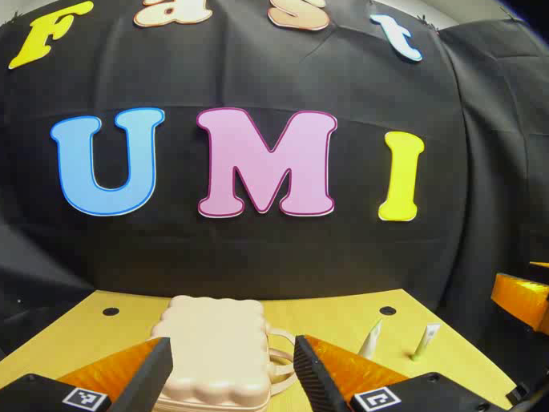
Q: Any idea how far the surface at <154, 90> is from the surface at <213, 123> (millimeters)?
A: 190
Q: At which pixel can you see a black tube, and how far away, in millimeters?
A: no black tube in this image
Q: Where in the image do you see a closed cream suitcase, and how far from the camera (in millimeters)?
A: <215, 357>, 315 mm
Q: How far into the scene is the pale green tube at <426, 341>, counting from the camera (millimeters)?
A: 413
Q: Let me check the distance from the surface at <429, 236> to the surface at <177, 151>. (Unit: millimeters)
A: 847
